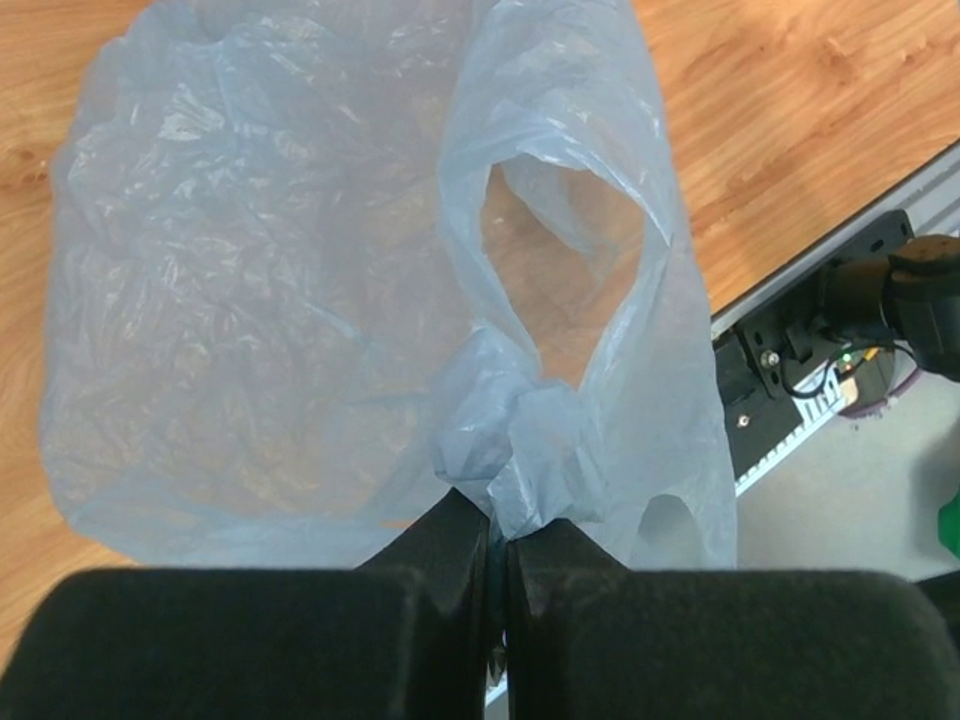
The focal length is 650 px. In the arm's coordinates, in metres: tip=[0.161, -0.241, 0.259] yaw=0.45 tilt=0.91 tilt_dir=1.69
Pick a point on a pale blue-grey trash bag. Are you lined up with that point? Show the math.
Pale blue-grey trash bag: at (296, 381)
Going straight down, the gripper lands at: (497, 447)
Error right in the image: about -0.026 m
Error up in the image: about 0.001 m
Image right, in the arm's axes = (cos(yaw), sin(yaw)) = (cos(0.45), sin(0.45)) = (0.900, 0.435)
Image up, in the arm's axes = (-sin(yaw), cos(yaw)) = (-0.435, 0.900)
Move = error right * image right + error up * image up = -0.026 * (0.900, 0.435) + 0.001 * (-0.435, 0.900) = (-0.024, -0.010) m
Target = tip + move = (0.161, -0.241) + (-0.024, -0.010) = (0.137, -0.251) m
Length of the move = sqrt((-0.024)^2 + (-0.010)^2) = 0.026 m
Lined up (within 0.02 m)? 0.026 >= 0.02, so no
